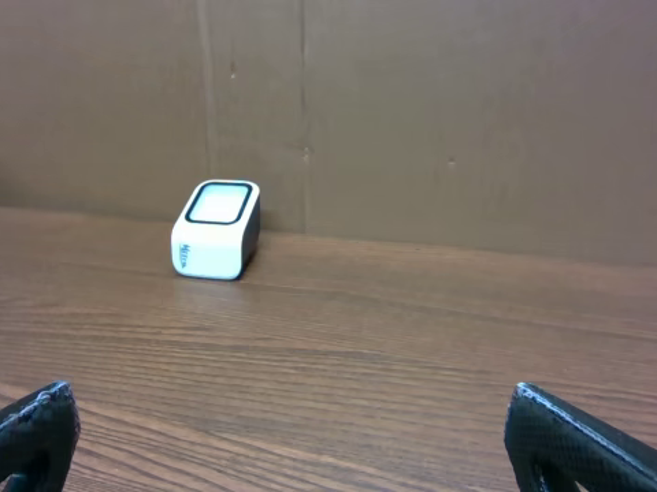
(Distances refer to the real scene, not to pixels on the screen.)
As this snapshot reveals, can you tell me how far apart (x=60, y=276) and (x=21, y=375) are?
0.192 meters

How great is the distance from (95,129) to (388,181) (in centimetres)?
47.0

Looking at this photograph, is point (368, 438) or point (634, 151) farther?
point (634, 151)

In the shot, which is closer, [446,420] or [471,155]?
[446,420]

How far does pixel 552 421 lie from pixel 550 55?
0.540m

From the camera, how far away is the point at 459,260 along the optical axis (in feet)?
1.934

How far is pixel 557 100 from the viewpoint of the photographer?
533mm

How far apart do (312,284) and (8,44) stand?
0.628 metres

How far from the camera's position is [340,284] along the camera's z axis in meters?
0.527

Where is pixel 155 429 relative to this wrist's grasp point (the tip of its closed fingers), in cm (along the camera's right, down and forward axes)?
(-12.1, 10.4, 22.7)

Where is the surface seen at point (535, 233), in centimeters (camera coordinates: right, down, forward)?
(26.7, -1.7, 59.8)

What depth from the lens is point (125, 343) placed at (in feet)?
1.351

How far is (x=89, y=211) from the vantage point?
74.3cm

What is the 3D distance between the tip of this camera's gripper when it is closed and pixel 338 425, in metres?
0.260

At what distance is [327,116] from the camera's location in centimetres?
59.3

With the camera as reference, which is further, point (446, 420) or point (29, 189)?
point (29, 189)

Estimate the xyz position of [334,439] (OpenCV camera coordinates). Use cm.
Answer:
(0.4, 14.0, 32.2)

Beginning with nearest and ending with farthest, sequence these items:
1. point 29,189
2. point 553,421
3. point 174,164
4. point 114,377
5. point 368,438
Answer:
point 553,421 < point 368,438 < point 114,377 < point 174,164 < point 29,189

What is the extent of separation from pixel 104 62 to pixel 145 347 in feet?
1.517

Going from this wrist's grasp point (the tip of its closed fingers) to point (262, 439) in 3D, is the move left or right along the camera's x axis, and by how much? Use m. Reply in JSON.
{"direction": "left", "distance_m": 0.040}

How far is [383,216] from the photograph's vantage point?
2.072ft

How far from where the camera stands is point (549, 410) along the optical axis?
0.274 feet

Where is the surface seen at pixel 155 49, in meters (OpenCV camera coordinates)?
(-0.246, -0.279, 0.606)

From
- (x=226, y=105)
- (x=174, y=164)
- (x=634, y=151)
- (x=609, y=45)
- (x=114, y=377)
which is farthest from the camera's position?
(x=174, y=164)

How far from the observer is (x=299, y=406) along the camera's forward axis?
0.349 m

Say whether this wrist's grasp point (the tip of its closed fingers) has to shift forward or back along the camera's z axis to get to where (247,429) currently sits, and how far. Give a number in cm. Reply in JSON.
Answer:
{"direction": "forward", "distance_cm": 23.1}

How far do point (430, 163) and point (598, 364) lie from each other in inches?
11.72
